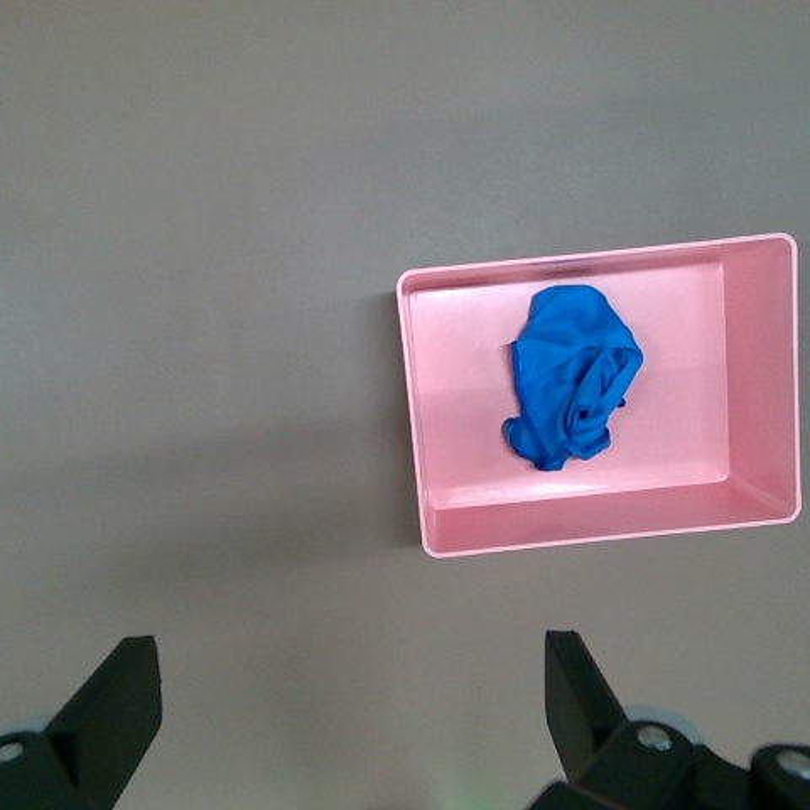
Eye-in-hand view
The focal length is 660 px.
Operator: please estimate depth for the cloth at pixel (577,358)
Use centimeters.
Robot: 58.7 cm
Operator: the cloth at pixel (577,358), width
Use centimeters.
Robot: 10.8 cm
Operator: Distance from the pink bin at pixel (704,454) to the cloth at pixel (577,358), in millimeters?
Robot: 174 mm
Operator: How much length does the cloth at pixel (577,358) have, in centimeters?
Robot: 16.8 cm
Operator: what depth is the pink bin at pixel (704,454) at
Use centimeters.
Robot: 63.8 cm
